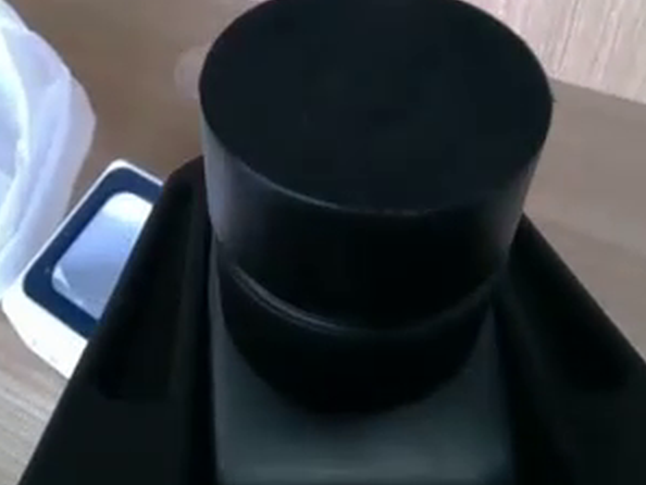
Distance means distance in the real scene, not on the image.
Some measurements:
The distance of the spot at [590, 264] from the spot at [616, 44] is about 5.7in.
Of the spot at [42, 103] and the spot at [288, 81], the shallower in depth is the spot at [288, 81].
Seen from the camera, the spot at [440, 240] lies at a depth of 2.5in.
